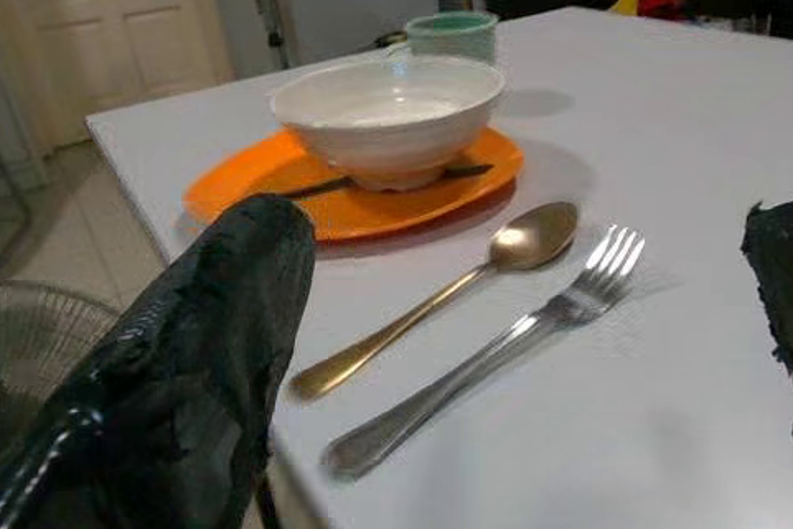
Ignore everything else; how wide is the bowl seen at (404, 124)? Reply in plain English.

Maybe 0.131 m.

Which object has the greater depth, the orange plate seen at (276, 165) or the bowl seen at (404, 124)? Reply in plain English.

It would be the orange plate.

